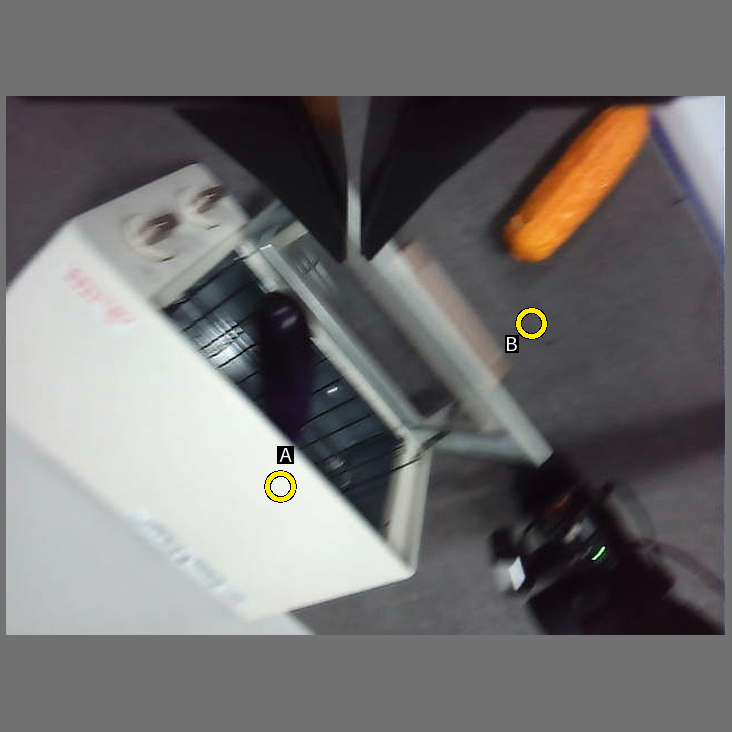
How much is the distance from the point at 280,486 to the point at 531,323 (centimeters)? 28.1
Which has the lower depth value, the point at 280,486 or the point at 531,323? point at 280,486
